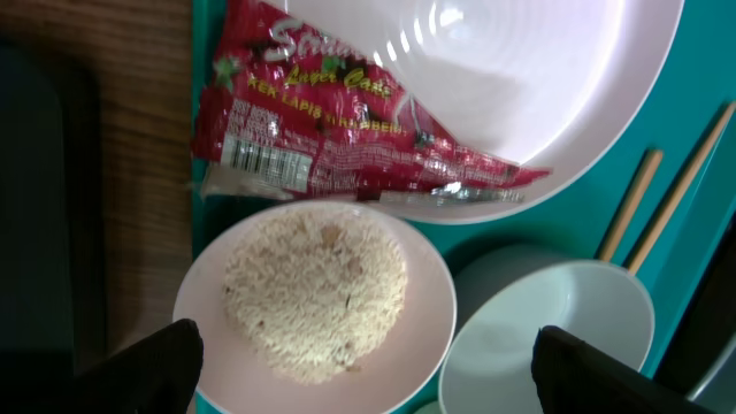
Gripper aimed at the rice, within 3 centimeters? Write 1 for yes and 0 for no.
0
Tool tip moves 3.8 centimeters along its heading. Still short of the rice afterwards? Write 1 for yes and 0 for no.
1
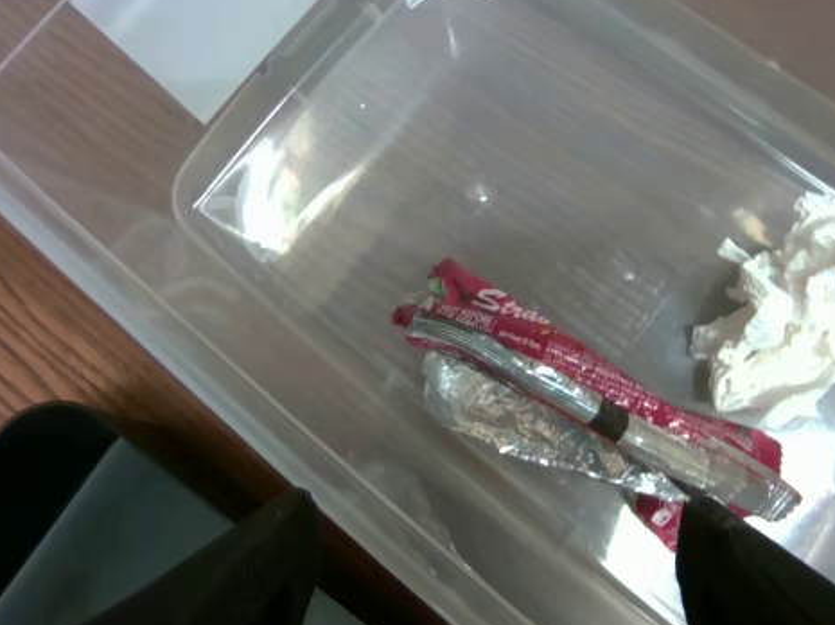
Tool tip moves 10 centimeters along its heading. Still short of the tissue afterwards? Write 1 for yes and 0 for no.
0
